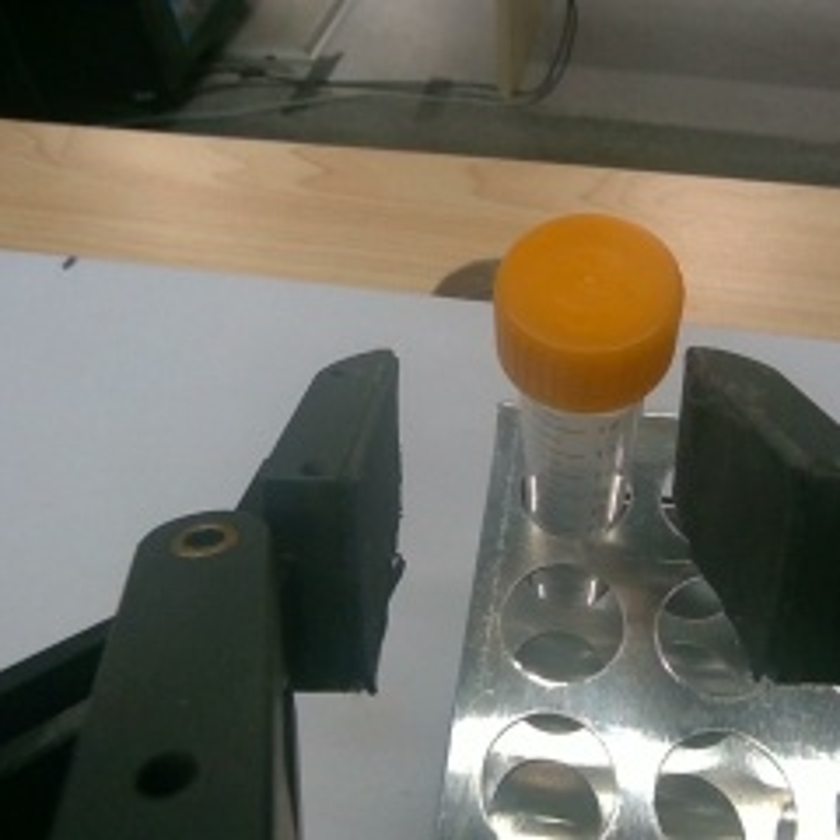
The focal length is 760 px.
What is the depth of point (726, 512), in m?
0.087
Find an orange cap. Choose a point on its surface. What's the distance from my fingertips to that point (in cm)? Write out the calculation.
Where the fingertips would meet: pixel (546, 464), depth ≈ 11.2 cm
Orange cap: pixel (586, 295), depth ≈ 8.1 cm
Forward = object depth - fingertip depth = 8.1 - 11.2 = -3.1 cm
Right of the fingertips ≈ 0.2 cm
Down from the fingertips ≈ -2.0 cm
Distance = √(forward² + right² + down²) = √((-3.1)² + 0.2² + (-2.0)²) = 3.7 cm
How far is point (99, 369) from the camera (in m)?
0.245
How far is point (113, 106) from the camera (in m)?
1.396
